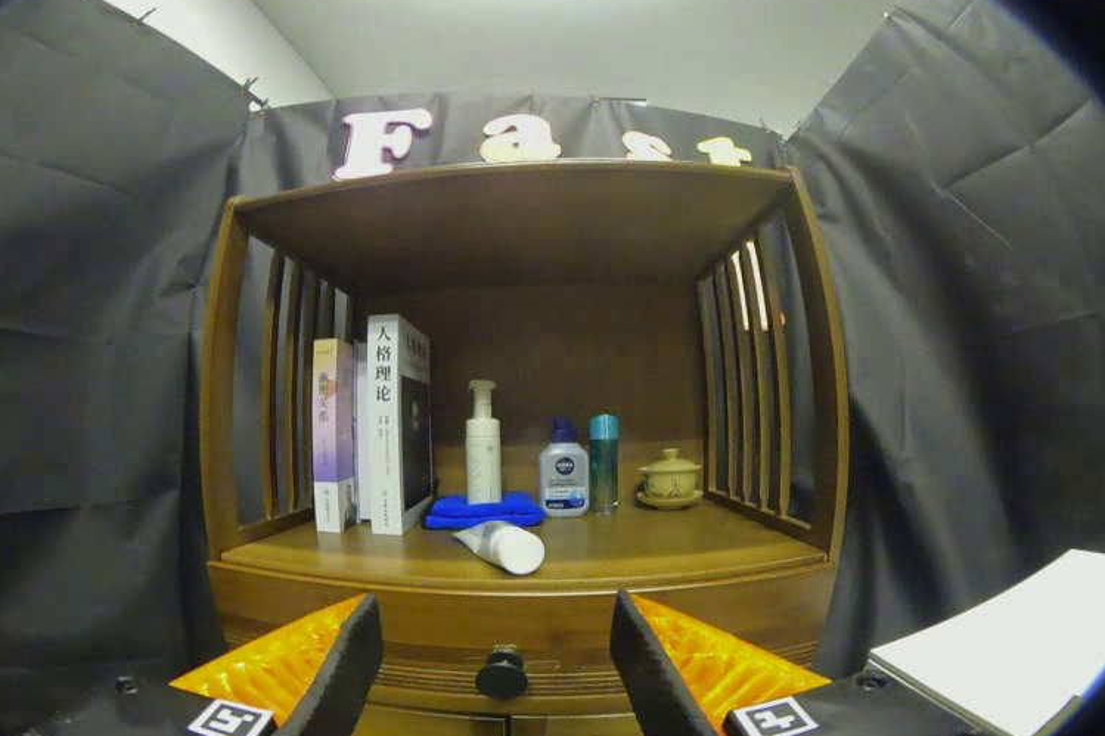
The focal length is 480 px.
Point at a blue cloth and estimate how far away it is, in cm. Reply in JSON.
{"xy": [456, 515], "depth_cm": 53.1}
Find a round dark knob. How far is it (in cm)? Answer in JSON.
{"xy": [502, 674], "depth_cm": 30.7}
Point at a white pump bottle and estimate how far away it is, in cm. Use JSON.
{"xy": [483, 426], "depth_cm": 60.1}
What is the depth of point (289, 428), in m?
0.513
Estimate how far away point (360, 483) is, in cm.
53.2
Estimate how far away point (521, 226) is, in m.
0.498
